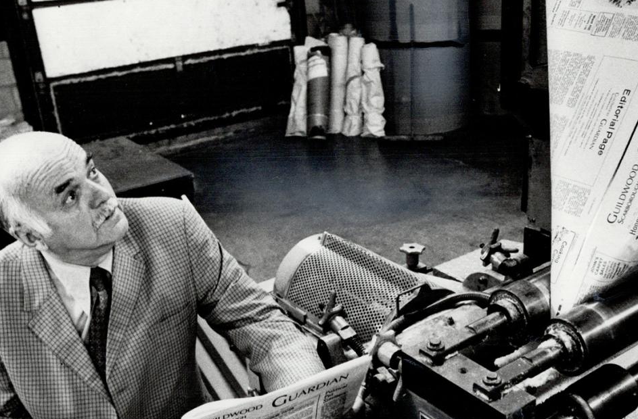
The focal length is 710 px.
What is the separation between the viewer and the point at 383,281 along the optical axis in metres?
1.66

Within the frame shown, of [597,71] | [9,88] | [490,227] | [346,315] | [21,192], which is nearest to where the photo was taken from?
[597,71]

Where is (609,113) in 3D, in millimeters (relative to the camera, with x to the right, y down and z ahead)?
(448, -148, 1057)

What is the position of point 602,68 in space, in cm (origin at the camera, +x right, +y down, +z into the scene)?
(45, -22, 109)

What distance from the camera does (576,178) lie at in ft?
3.56

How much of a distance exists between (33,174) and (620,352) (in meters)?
1.05

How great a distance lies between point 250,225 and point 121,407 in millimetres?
2925

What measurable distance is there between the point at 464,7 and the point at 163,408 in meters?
4.55

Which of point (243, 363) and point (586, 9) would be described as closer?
point (586, 9)

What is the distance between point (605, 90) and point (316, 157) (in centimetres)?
439

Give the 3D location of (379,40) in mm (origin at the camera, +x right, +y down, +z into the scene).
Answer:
(474, -1299, 5528)

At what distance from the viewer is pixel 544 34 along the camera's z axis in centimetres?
148

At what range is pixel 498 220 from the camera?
13.5 ft

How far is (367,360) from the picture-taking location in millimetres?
1083

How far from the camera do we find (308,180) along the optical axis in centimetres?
502

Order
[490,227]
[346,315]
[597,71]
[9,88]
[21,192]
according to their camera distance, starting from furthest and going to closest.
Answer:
[9,88] → [490,227] → [346,315] → [21,192] → [597,71]

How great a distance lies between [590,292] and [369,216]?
3317 mm

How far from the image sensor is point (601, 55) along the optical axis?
109 centimetres

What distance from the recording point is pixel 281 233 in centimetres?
425

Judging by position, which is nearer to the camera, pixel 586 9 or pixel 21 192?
pixel 586 9

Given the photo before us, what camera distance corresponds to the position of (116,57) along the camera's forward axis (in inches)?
216

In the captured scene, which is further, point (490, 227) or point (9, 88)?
point (9, 88)

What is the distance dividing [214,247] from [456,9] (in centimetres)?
427
